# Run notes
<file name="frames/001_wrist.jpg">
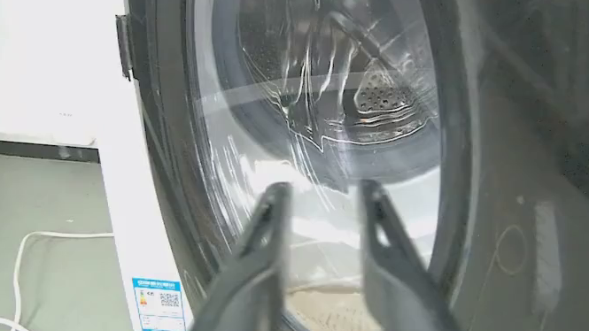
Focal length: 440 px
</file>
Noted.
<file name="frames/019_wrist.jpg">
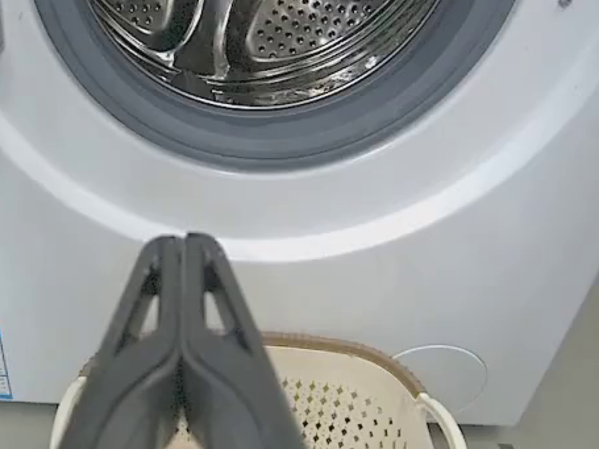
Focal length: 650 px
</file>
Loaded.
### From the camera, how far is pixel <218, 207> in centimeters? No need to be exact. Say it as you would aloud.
fifty-four centimetres

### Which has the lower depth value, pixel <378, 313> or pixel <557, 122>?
pixel <557, 122>

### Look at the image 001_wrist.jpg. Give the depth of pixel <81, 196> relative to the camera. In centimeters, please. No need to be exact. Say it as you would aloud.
one hundred seven centimetres

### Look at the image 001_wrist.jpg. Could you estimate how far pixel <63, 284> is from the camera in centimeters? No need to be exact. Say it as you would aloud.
eighty-one centimetres

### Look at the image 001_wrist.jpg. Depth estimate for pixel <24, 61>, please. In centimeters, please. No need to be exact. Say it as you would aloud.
one hundred ten centimetres

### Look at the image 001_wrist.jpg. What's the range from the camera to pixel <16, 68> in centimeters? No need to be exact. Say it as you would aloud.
one hundred eleven centimetres

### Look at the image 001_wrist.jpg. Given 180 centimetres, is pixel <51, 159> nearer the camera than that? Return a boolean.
true

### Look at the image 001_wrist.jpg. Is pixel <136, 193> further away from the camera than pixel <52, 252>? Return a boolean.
false

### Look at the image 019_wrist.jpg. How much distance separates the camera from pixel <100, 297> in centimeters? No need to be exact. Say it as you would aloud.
fifty-six centimetres

